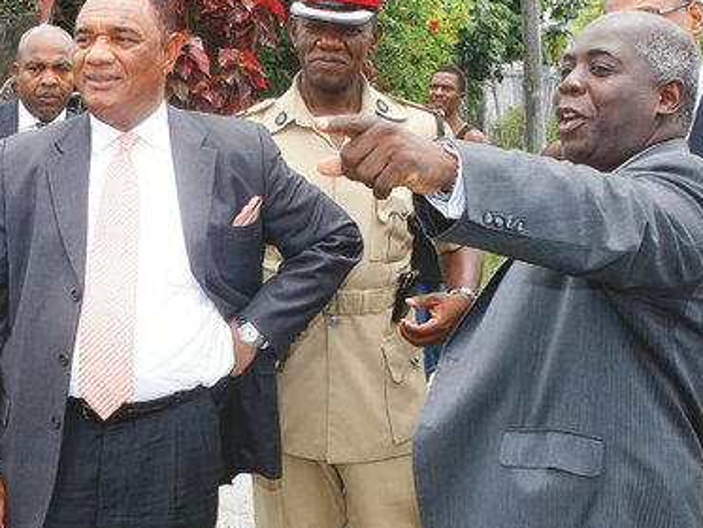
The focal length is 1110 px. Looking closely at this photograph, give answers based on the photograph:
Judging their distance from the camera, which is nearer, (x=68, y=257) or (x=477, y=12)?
(x=68, y=257)

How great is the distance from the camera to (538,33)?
38.2 feet

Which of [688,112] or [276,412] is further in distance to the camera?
[276,412]

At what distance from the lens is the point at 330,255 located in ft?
9.14

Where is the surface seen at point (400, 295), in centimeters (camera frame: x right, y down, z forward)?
(14, 9, 321)

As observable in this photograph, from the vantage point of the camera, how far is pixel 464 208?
5.30 feet

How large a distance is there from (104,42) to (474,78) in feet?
37.3

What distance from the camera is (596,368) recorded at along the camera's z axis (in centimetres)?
188

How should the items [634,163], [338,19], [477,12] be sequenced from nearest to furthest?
[634,163] → [338,19] → [477,12]

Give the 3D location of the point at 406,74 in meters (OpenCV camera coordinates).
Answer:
(0.40, -1.38, 8.14)

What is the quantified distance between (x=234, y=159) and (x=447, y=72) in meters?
5.04

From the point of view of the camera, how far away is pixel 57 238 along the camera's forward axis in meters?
2.45

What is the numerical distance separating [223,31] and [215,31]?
52 millimetres

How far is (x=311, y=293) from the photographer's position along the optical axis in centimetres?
275

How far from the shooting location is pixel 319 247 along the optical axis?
2.80 m

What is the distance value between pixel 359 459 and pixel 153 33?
1.29 meters

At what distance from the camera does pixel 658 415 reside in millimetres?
1893

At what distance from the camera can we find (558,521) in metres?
1.88

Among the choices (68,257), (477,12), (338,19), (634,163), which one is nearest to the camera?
(634,163)

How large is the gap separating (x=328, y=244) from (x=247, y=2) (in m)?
4.03

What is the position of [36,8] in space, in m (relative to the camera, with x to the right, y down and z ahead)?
(-2.21, -1.80, 7.63)

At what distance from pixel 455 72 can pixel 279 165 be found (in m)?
4.94
